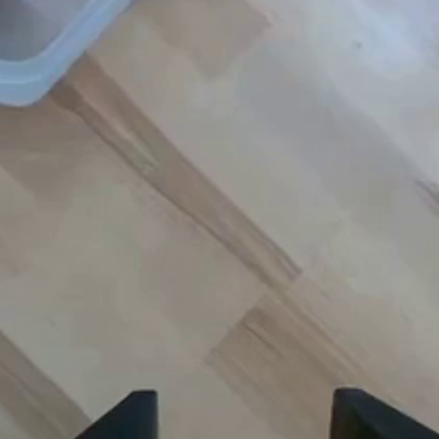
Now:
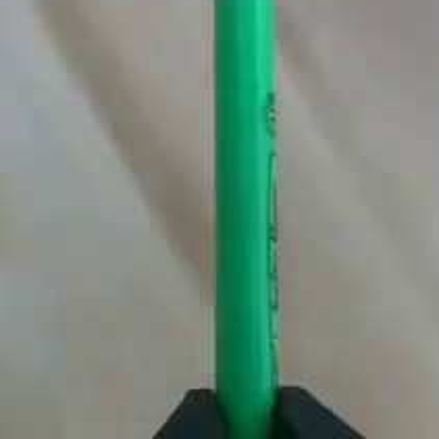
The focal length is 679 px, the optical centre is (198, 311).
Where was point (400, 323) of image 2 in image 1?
out of view
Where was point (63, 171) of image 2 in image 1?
out of view
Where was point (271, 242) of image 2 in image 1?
out of view
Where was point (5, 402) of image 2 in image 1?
out of view
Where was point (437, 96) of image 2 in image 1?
out of view
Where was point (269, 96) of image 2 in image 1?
out of view
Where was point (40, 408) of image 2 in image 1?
out of view
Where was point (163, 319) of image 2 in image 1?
out of view
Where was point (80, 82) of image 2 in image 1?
out of view
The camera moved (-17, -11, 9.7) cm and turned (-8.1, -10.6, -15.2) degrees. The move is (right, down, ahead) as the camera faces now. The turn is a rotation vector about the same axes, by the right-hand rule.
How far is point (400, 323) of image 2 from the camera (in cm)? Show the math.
Same point in image 1: out of view, so can't triangulate
Depth ~ 14.9 cm
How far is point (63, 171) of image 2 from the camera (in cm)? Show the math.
Same point in image 1: out of view, so can't triangulate
Depth ~ 14.6 cm
